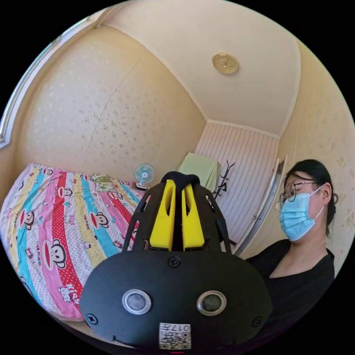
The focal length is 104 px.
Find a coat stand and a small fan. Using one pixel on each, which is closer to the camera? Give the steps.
Coat stand: pixel (225, 177), depth ≈ 228.2 cm
Small fan: pixel (143, 173), depth ≈ 162.9 cm
Comparison: 162.9 < 228.2
Answer: small fan
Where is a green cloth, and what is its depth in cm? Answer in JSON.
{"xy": [199, 171], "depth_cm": 235.5}
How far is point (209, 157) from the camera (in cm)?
258.8
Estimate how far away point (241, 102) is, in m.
1.46
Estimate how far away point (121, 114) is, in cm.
120.1
